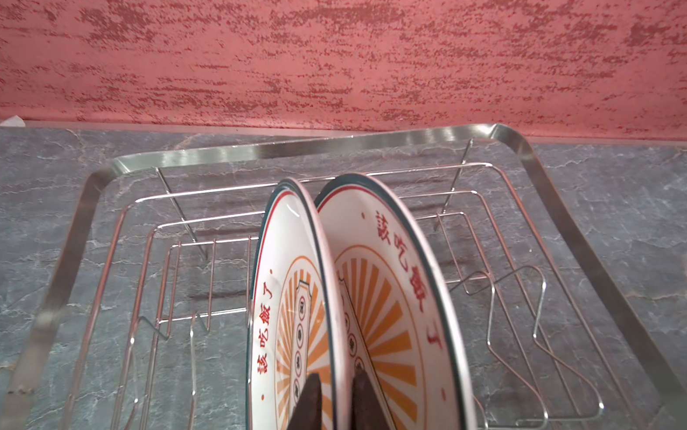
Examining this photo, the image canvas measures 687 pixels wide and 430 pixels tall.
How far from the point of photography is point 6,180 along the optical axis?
31.5cm

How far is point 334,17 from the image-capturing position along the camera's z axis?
290 mm

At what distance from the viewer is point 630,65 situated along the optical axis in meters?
0.34

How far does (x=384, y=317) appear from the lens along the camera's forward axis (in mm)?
134

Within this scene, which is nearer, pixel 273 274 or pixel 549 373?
pixel 273 274

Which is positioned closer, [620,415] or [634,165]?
[620,415]

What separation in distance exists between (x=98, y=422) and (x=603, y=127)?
0.62 m

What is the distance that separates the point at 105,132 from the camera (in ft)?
1.18

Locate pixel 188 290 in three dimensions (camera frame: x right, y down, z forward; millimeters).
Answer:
(-143, 66, 264)

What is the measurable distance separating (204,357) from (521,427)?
25.2 centimetres

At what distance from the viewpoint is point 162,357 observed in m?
0.23

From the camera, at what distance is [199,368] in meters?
0.23

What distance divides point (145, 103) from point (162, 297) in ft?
0.82

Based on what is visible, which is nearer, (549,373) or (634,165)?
(549,373)

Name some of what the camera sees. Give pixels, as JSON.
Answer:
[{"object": "silver wire dish rack", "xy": [281, 149]}]

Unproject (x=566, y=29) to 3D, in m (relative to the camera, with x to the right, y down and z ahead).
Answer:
(0.219, -0.171, 0.304)

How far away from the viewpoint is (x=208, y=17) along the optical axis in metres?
0.29
